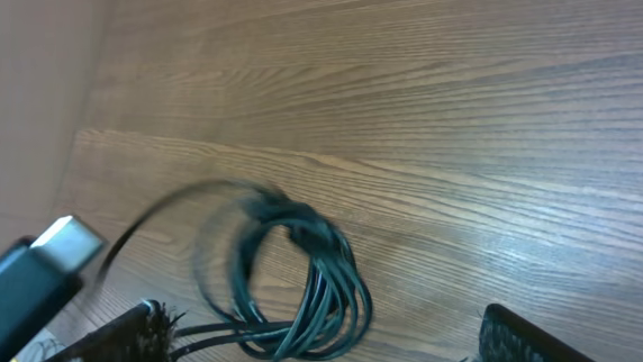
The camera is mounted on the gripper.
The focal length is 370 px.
**Compute the depth of the point at (57, 11) in camera coordinates. Give it in centimeters. Just the number.**
82.2

**Compute the depth of the point at (148, 183) in camera coordinates. Give it in centimeters. Just the number.**
65.7

**Compute the depth of the point at (486, 250) in camera coordinates. Give it in centimeters. Just the number.**
33.4

**Compute the depth of the point at (519, 65) in camera coordinates. Give it in centimeters. Just the number.**
35.3

**Compute the depth of the point at (14, 94) in camera coordinates. Give it in centimeters. Just the number.**
77.8

**Compute the depth of the point at (2, 92) in camera coordinates. Give it in centimeters. Just the number.**
76.5

